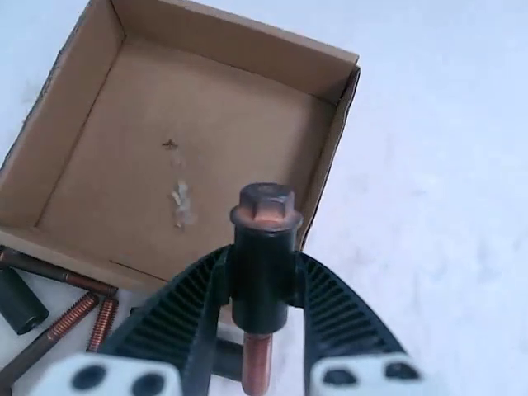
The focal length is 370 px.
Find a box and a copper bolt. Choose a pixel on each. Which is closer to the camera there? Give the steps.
Box: at (250, 96), depth: about 23.6 cm
Copper bolt: at (257, 344), depth: about 13.3 cm
Depths: 13.3 < 23.6
Closer: copper bolt
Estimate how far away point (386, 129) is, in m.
0.235
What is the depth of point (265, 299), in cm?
12.1
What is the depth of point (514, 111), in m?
0.239
